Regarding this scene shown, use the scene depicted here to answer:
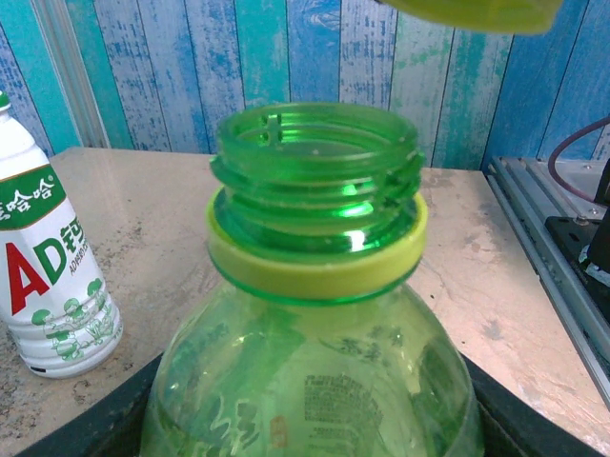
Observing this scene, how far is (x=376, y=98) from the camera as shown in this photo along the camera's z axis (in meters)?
0.592

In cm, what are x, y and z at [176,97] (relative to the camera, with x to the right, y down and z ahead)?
(-23.0, -23.3, 65.6)

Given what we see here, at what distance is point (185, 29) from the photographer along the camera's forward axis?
1.943ft

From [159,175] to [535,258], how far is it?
1.665 ft

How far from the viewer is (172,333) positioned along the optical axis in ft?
0.984

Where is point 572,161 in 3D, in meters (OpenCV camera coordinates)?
(0.426, -0.108, 0.590)

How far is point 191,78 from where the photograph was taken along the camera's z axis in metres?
0.633

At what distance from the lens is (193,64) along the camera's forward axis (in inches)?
24.39

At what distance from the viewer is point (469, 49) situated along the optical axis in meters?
0.532

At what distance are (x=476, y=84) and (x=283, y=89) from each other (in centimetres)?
29.9

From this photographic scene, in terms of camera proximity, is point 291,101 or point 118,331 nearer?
point 118,331

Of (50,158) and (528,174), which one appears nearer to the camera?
(528,174)

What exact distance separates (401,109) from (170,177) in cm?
37.7

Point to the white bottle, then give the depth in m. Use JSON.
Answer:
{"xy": [48, 275], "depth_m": 0.220}

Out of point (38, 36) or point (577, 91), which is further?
point (38, 36)

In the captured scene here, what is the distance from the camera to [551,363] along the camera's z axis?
0.272 meters

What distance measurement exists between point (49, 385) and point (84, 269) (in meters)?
0.093

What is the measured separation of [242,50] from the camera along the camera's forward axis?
0.592 metres
